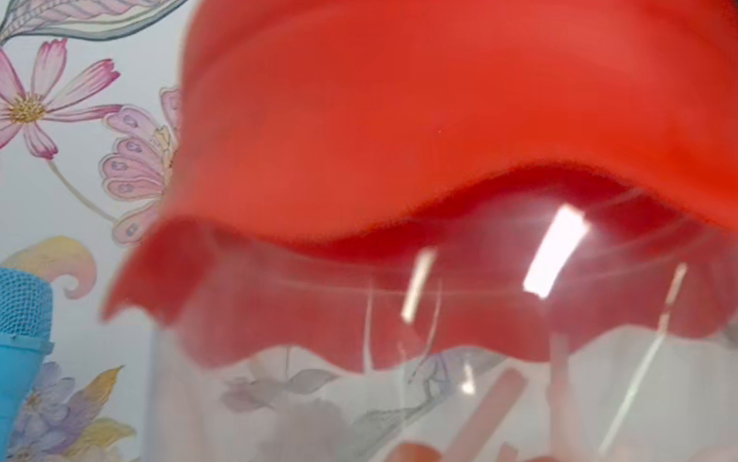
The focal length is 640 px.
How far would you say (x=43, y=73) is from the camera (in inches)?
19.87

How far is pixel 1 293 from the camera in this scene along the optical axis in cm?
34.3

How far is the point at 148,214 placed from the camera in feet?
1.81

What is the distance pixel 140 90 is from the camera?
0.54 m

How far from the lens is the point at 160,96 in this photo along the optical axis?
546mm
